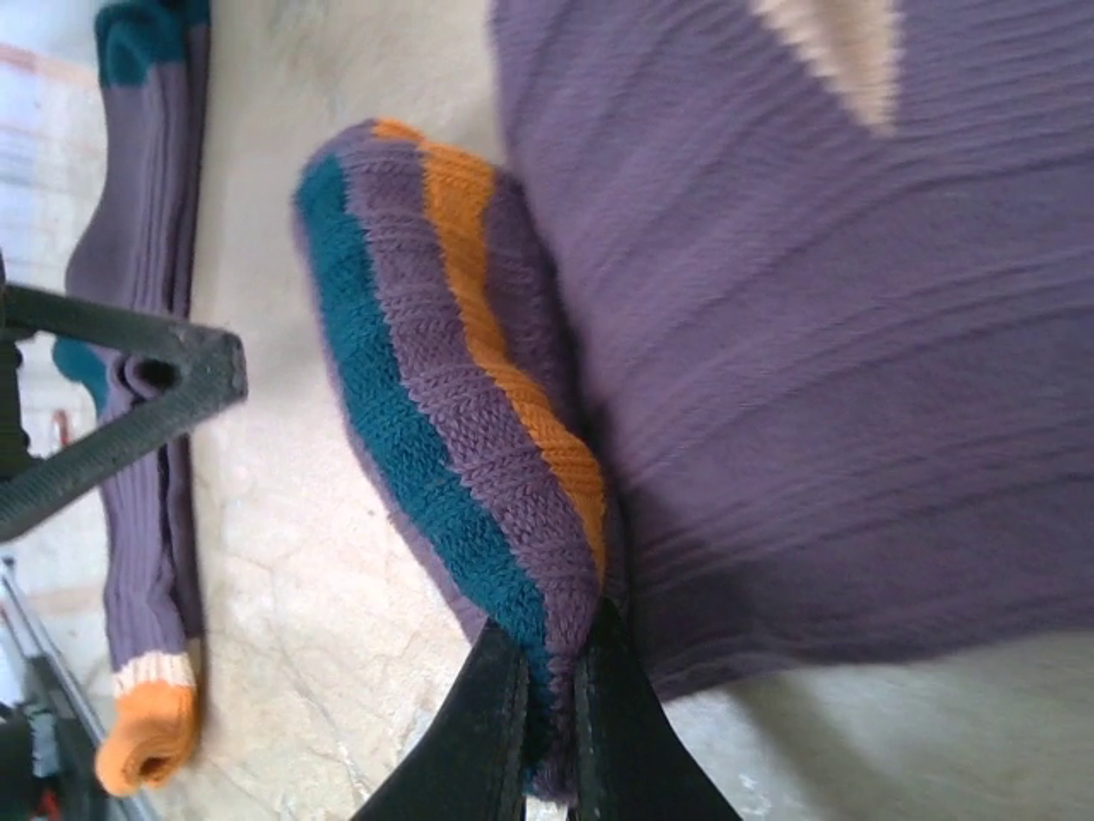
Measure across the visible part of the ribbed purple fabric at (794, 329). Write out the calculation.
Real size: about 7.1 cm
Edge pixels: (794, 55), (794, 664)
Apparent size = 664 - 55 = 609 px
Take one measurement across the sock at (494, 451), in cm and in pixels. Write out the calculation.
Real size: about 2.7 cm
Edge pixels: (376, 483), (571, 432)
Apparent size = sqrt((571 - 376)^2 + (483 - 432)^2) = 202 px
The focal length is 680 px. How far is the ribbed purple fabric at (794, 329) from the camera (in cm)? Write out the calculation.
Distance from the camera = focal length * real size / apparent size = 680 * 7.1 / 609 = 7.9 cm
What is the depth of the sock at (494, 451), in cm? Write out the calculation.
Distance from the camera = focal length * real size / apparent size = 680 * 2.7 / 202 = 9.1 cm
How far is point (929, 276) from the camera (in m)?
0.067
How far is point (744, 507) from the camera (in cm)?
7.9
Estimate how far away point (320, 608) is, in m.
0.182
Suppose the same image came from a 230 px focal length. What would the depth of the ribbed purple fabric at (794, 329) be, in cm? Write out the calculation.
Distance from the camera = focal length * real size / apparent size = 230 * 7.1 / 609 = 2.7 cm
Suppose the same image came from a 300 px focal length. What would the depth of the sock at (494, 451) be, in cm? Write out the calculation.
Distance from the camera = focal length * real size / apparent size = 300 * 2.7 / 202 = 4.0 cm
